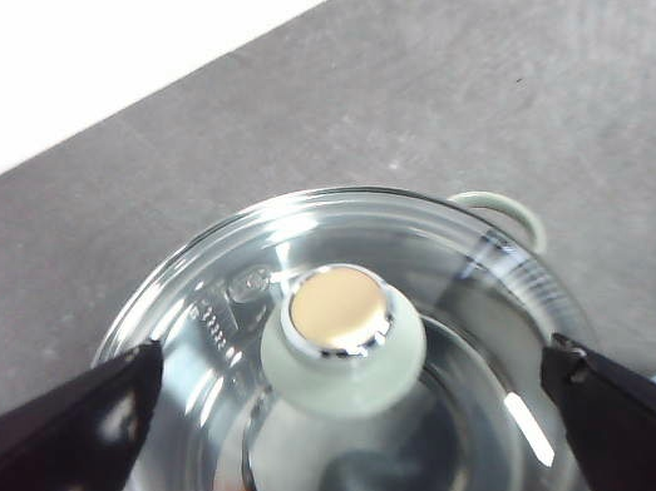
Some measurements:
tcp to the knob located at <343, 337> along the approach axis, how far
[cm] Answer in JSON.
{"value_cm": 8.0}

